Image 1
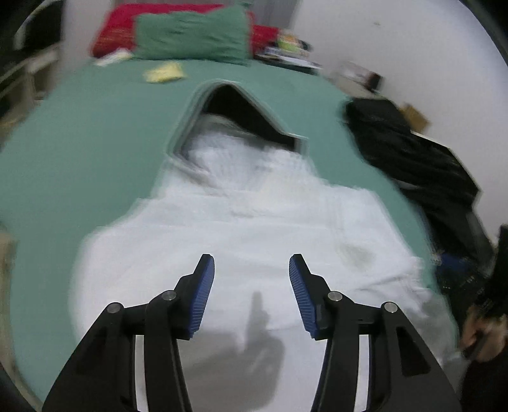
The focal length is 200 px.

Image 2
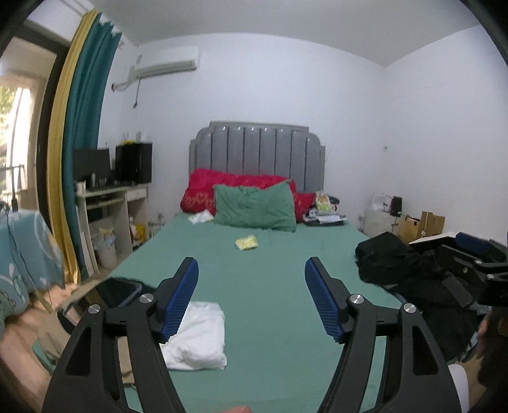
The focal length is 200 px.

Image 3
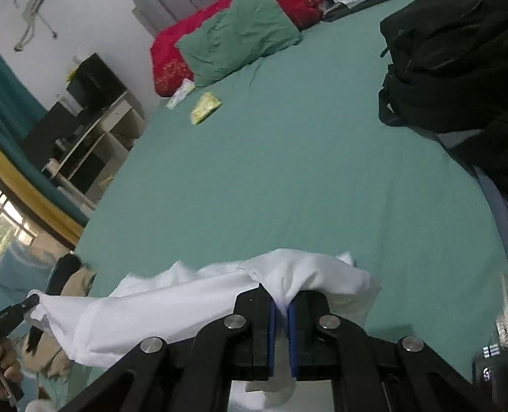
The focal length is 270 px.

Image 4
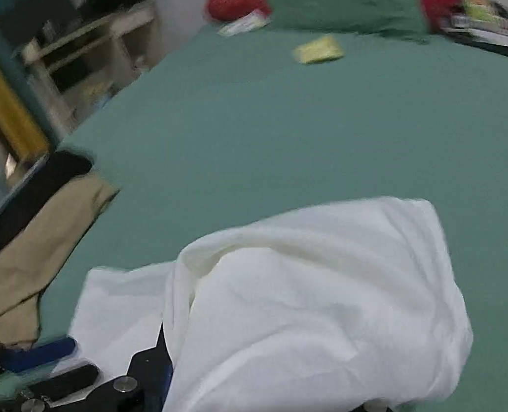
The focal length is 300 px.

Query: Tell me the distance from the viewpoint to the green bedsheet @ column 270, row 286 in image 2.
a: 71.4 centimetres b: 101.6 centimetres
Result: a: 71.4 centimetres
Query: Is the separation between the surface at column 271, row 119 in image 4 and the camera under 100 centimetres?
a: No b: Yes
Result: b: Yes
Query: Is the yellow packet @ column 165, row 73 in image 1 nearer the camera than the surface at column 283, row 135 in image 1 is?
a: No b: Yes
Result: a: No
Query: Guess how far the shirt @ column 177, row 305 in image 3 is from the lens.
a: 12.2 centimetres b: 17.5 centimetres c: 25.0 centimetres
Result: a: 12.2 centimetres
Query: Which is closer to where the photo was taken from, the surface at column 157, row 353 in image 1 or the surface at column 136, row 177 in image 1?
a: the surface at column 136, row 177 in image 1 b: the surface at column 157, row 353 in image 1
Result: b: the surface at column 157, row 353 in image 1
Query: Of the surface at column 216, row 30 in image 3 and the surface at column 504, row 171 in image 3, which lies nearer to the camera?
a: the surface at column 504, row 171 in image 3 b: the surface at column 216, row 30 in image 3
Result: a: the surface at column 504, row 171 in image 3
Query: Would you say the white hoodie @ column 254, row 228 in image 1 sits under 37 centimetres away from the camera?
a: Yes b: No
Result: a: Yes
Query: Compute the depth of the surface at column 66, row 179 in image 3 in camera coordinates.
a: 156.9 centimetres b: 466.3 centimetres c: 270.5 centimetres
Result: a: 156.9 centimetres
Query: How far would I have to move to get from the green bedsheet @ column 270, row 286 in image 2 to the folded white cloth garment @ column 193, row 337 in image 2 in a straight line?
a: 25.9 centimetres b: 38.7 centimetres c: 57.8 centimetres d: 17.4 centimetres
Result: b: 38.7 centimetres
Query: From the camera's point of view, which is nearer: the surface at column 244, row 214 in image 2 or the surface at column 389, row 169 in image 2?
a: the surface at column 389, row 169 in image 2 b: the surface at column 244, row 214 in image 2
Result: b: the surface at column 244, row 214 in image 2
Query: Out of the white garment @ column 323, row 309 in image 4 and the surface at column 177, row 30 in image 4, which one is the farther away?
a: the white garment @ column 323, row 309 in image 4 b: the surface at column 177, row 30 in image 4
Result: b: the surface at column 177, row 30 in image 4
